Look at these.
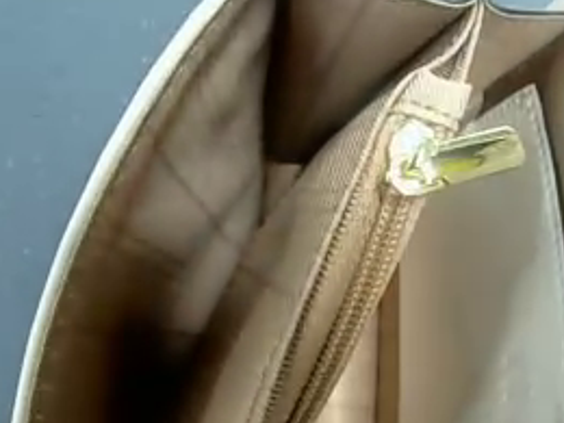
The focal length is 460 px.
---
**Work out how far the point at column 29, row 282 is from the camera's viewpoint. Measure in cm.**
about 14.5 centimetres

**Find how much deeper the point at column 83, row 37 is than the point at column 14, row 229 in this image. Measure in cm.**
about 2.9 centimetres

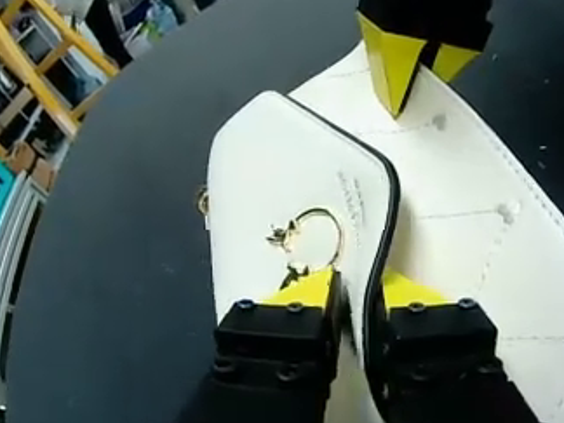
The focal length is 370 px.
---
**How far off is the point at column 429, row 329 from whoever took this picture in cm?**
about 7.7 centimetres

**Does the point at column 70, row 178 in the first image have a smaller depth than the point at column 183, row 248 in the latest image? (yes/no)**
yes

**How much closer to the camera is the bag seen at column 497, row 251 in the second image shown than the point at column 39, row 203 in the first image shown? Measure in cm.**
5.0 centimetres

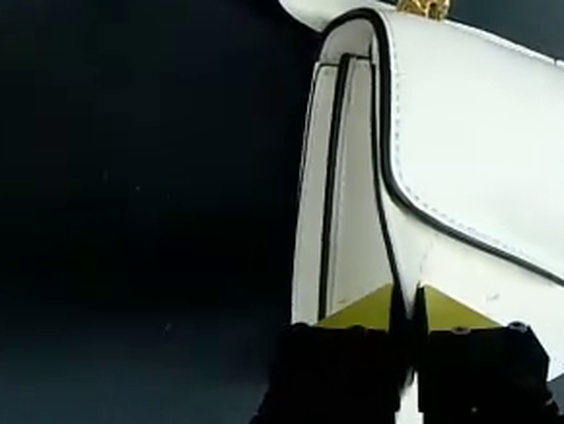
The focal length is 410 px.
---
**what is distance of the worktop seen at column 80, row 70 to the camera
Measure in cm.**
about 12.2 centimetres

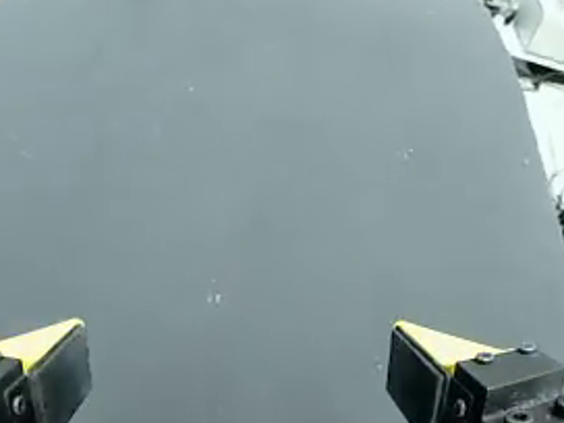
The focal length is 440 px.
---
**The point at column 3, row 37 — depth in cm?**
about 44.1 centimetres

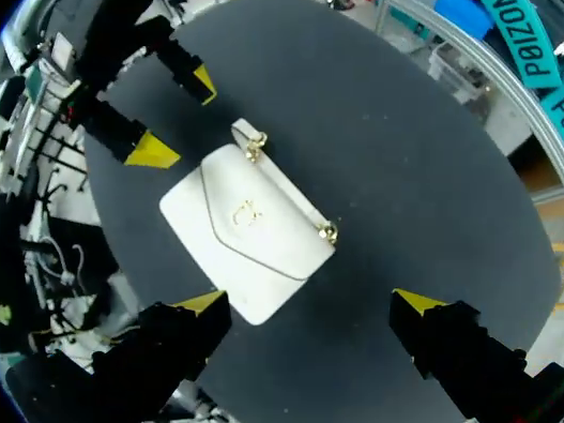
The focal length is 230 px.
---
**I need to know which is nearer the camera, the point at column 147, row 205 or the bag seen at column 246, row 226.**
the bag seen at column 246, row 226

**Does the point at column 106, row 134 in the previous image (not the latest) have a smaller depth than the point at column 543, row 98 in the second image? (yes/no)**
no

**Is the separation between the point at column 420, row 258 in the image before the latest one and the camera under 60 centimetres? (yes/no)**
yes

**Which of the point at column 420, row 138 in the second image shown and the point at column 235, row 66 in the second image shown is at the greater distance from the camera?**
the point at column 235, row 66 in the second image shown

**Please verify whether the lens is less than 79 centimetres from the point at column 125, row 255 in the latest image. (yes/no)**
yes

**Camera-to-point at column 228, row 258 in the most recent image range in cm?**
about 24.8 centimetres

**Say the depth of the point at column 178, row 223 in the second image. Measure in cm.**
about 27.1 centimetres

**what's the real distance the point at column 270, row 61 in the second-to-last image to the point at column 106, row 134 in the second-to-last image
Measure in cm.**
about 18.5 centimetres

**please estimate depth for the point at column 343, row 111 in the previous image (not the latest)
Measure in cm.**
about 40.9 centimetres

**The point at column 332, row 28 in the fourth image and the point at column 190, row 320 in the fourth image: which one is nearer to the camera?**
the point at column 190, row 320 in the fourth image

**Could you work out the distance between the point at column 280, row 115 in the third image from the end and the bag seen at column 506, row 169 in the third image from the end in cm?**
about 8.0 centimetres

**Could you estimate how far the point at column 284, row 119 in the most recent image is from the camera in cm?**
about 33.0 centimetres

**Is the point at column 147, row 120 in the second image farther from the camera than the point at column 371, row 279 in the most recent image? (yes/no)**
yes

